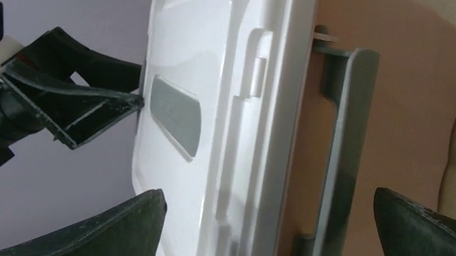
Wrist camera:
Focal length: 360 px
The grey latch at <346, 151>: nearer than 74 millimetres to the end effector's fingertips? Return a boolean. True
